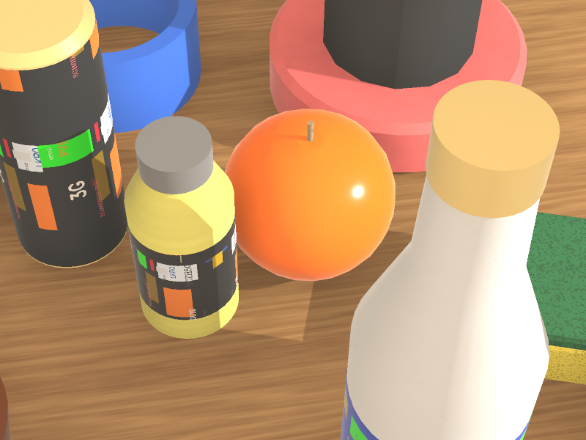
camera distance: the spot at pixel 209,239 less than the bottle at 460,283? No
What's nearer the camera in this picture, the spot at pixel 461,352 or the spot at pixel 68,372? spot at pixel 461,352
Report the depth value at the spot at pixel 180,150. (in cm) 43.0
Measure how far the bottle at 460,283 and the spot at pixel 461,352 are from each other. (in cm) 2.5
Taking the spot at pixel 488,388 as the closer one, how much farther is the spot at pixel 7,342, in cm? 18.6
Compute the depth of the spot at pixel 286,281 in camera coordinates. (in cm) 51.9
